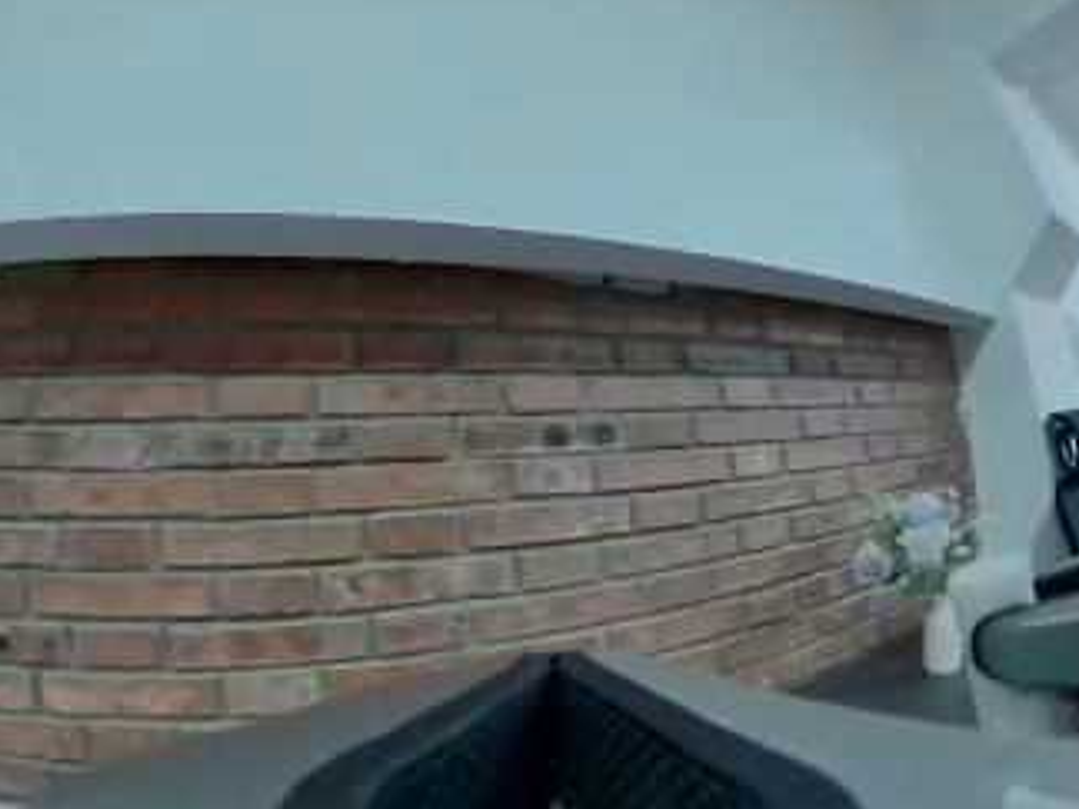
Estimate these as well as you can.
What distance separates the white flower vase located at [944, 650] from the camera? Maybe 23.4 inches.
